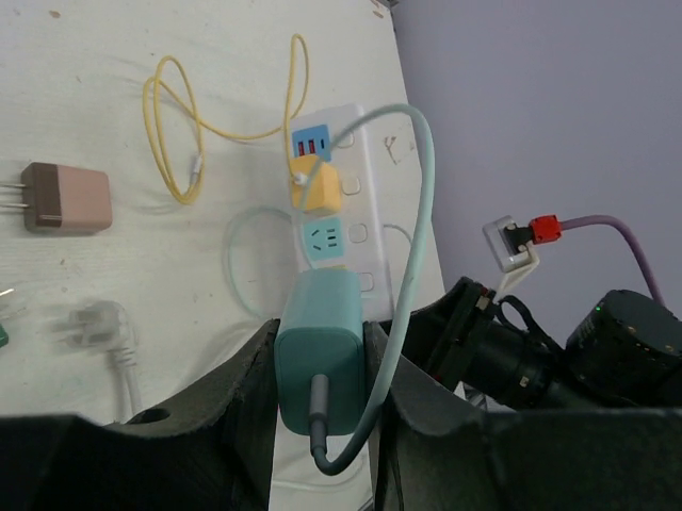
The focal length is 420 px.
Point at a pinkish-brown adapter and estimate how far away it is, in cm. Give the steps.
Location: (67, 199)
Edges: (67, 166), (67, 232)
Span in the image = 232 - 166 = 66 px
Real span ≈ 4.3 cm
Distance = focal length × real span / span in the image = 420 × 4.3 / 66 = 27.4 cm
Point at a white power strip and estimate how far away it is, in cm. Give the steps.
Location: (346, 238)
Edges: (306, 221), (377, 210)
Span in the image = √((377 - 306)² + (221 - 210)²) = 72 px
Real span ≈ 6.3 cm
Distance = focal length × real span / span in the image = 420 × 6.3 / 72 = 36.8 cm
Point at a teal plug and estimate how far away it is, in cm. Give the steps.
Location: (318, 341)
Edges: (275, 353), (362, 350)
Span in the image = √((362 - 275)² + (353 - 350)²) = 87 px
Real span ≈ 2.5 cm
Distance = focal length × real span / span in the image = 420 × 2.5 / 87 = 12.1 cm
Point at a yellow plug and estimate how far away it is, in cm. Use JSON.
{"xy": [323, 201], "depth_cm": 33.5}
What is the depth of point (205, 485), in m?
0.066
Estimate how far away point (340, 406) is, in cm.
12.1
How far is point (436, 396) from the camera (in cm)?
8.2
